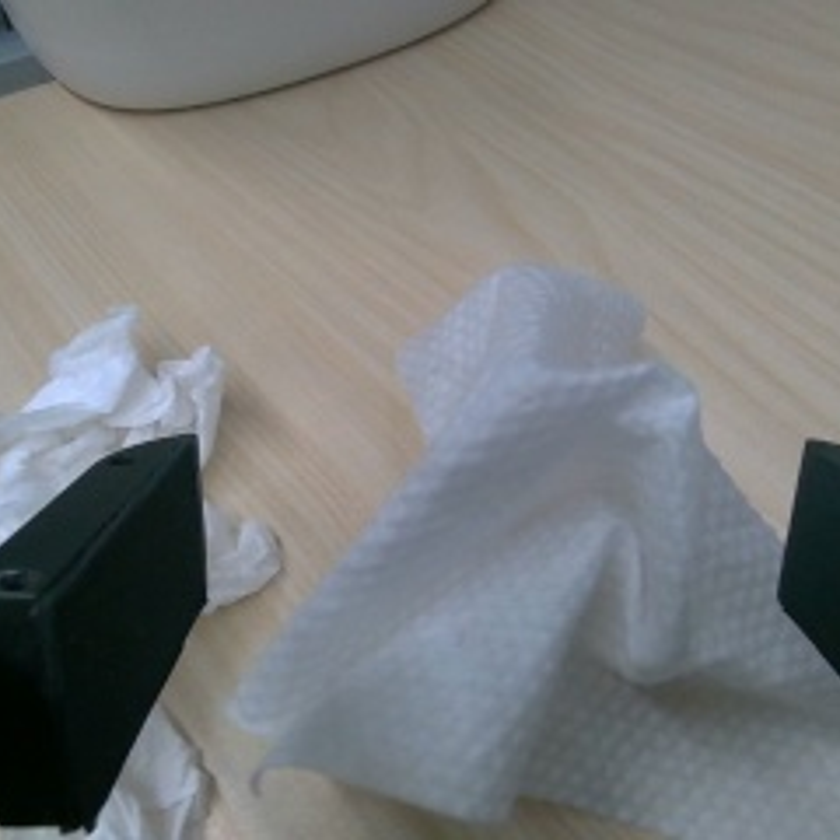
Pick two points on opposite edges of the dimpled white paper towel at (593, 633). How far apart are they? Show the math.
Physical size ≈ 7.9 cm
Endpoints: (348, 782), (768, 528)
Size in the image = √((768 - 348)² + (782 - 528)²) = 491 px
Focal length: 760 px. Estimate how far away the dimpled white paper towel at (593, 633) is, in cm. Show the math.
Depth = focal length × physical size / size in the image = 760 × 7.9 / 491 = 12.2 cm
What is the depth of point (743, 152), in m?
0.220
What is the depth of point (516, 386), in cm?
10.7
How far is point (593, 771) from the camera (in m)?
0.135
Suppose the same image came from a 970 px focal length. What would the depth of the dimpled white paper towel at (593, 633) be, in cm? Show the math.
Depth = focal length × physical size / size in the image = 970 × 7.9 / 491 = 15.6 cm
